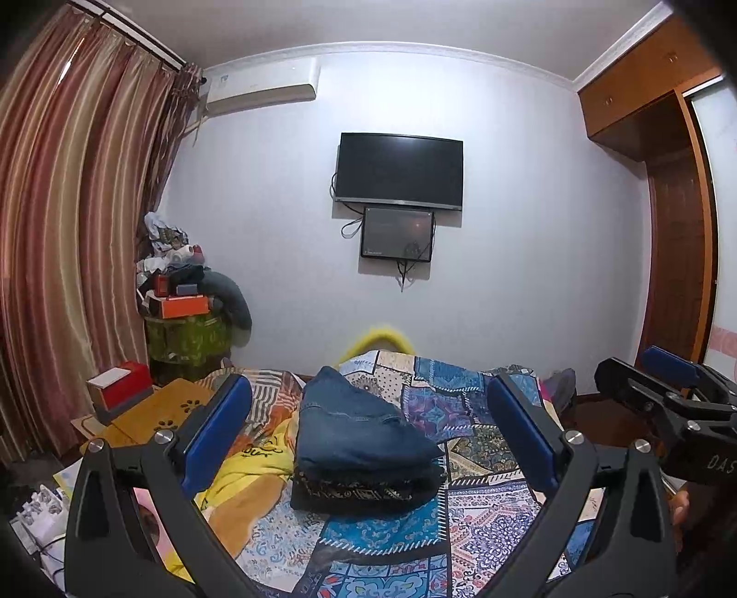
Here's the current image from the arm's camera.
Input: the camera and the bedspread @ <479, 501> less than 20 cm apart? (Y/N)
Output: N
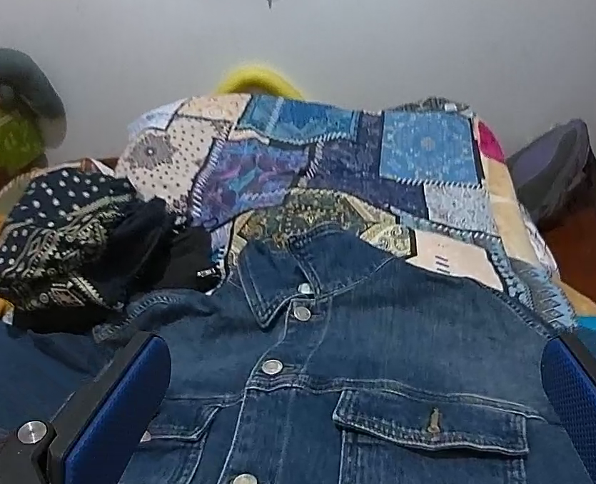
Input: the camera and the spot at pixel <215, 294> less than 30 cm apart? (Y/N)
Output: N
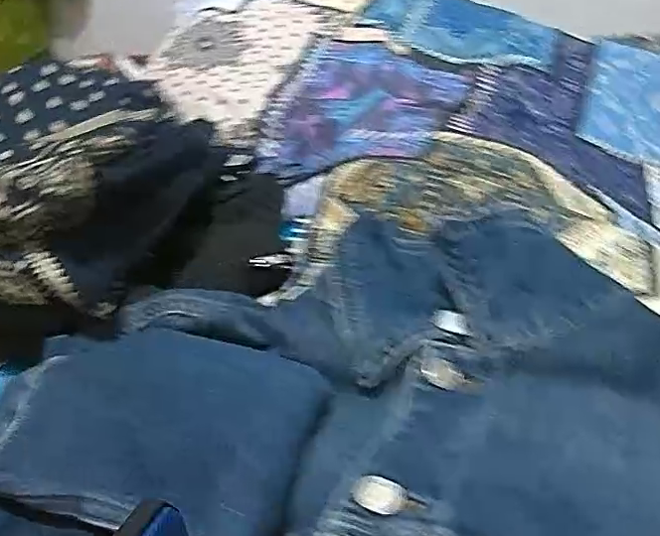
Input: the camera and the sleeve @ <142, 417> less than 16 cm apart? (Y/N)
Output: N
